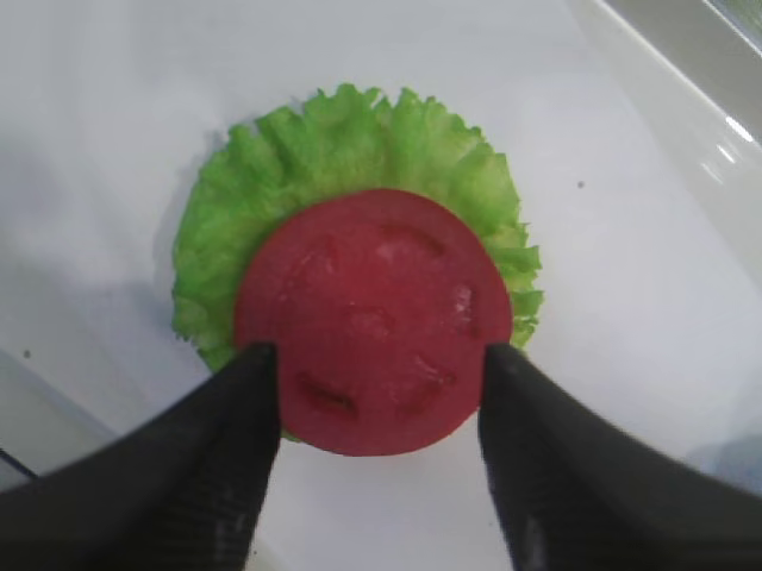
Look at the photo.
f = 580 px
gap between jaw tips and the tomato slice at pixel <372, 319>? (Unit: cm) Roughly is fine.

around 5cm

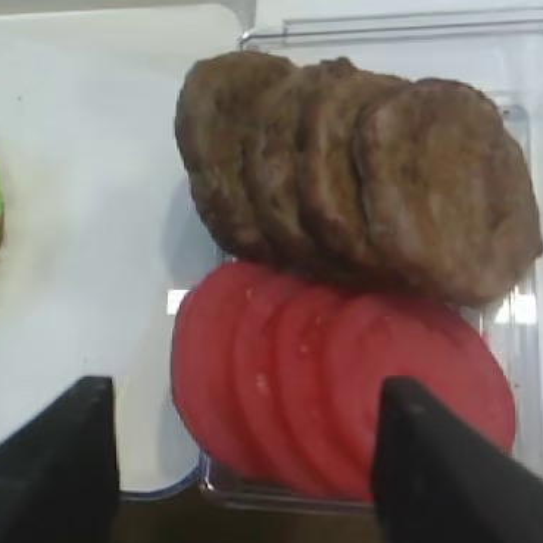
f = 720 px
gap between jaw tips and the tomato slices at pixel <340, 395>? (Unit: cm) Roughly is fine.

around 13cm

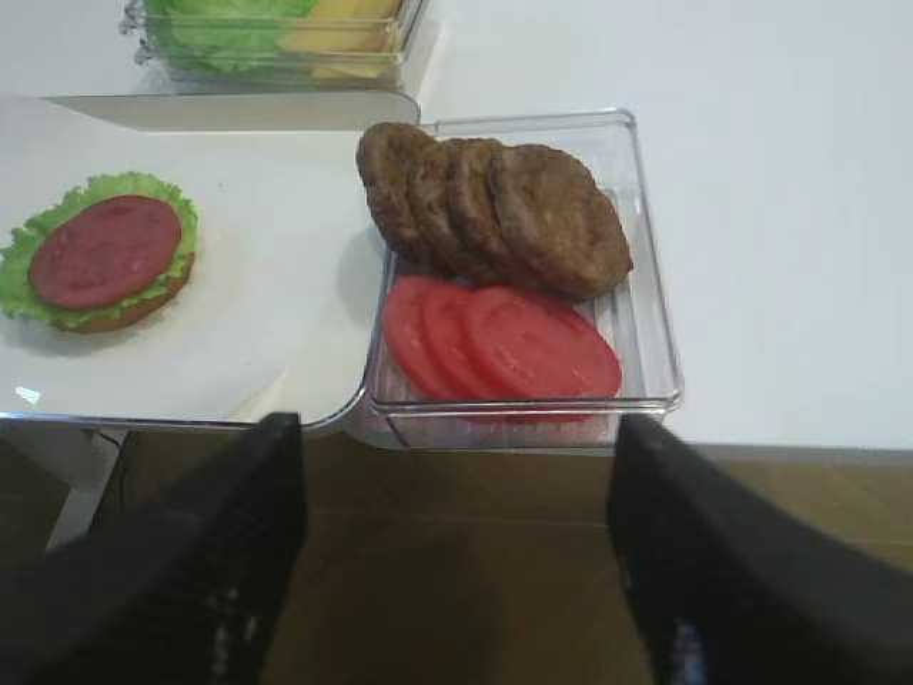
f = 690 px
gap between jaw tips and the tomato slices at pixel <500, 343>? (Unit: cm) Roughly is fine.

around 19cm

